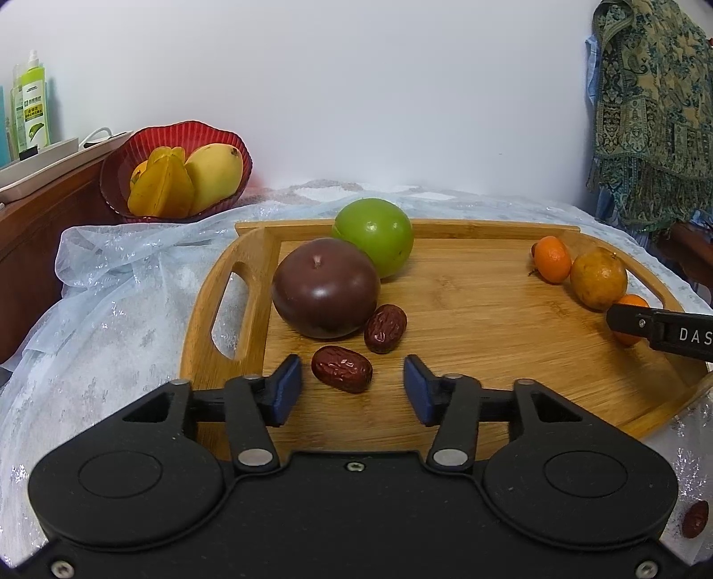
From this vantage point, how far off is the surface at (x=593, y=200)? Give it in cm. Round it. I'd say 65 cm.
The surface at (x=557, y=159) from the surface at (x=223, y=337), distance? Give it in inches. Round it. Just about 29 in.
